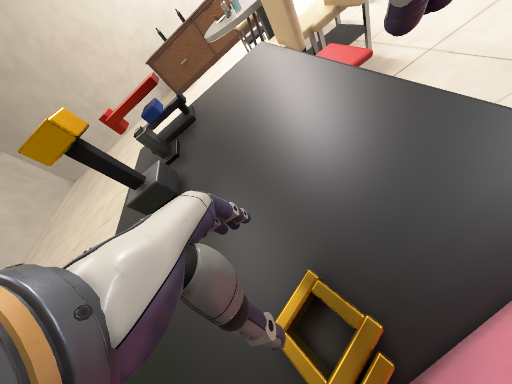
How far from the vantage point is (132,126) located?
598.5cm

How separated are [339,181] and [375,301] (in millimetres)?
174

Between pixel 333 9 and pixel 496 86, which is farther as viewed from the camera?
pixel 333 9

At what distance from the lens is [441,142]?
0.254m

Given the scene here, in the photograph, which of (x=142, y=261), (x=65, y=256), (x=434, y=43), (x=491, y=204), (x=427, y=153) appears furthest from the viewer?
(x=65, y=256)

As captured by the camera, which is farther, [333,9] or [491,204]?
[333,9]

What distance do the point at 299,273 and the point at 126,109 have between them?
0.917m

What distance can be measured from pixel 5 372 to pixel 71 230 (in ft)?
17.193

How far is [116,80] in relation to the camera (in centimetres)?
510.7

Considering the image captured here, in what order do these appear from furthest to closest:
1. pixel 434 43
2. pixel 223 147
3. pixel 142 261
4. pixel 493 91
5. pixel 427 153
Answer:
pixel 434 43, pixel 493 91, pixel 223 147, pixel 427 153, pixel 142 261

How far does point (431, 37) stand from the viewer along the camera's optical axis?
1286mm

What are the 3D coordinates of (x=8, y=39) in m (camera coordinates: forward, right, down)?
(4.100, -5.615, -3.460)

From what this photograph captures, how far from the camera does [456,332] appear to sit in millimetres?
168

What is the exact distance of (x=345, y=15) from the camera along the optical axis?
83.80 inches

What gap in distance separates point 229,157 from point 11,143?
873.1 cm

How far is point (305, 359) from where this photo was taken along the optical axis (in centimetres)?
19.1

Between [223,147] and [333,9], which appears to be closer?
[223,147]

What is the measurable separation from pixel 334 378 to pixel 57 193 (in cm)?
883.8

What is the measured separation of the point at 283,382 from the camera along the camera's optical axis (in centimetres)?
21.4

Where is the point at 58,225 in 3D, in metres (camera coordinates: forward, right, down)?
(4.519, -4.939, 0.838)

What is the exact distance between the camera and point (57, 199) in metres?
5.887

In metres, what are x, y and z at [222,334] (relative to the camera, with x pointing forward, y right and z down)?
(0.280, -0.052, 0.221)

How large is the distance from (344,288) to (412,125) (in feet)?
0.896
